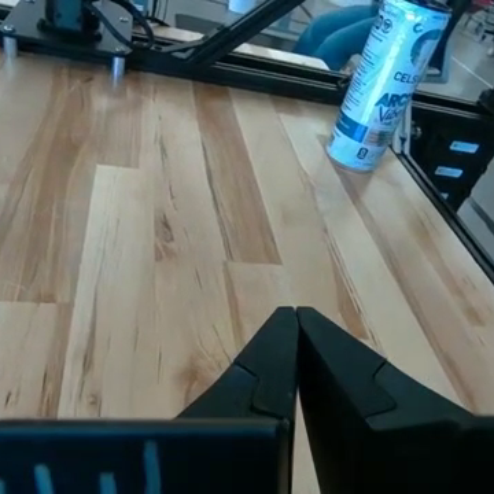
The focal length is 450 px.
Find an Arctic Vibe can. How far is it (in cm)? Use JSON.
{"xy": [383, 80], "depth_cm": 39.3}
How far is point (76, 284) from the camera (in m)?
0.26
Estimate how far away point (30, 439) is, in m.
0.04
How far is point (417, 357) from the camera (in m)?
0.28
